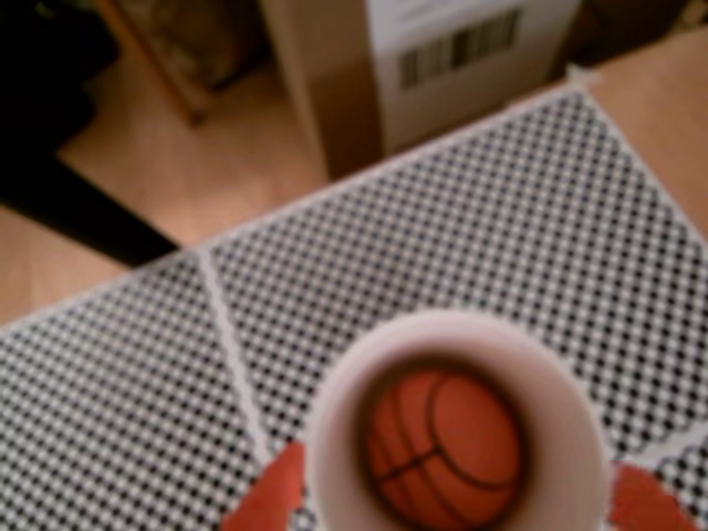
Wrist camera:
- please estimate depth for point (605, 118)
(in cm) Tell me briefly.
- It's roughly 23.6cm from the lens.
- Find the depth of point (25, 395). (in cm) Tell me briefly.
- It's roughly 22.8cm from the lens.
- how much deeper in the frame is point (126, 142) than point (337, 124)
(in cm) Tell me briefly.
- Around 44.0cm deeper.
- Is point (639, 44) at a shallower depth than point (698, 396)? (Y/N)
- N.
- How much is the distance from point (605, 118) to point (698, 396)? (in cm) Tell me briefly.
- 16.4cm
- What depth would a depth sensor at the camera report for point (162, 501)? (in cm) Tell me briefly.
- The camera is 20.4cm from point (162, 501).
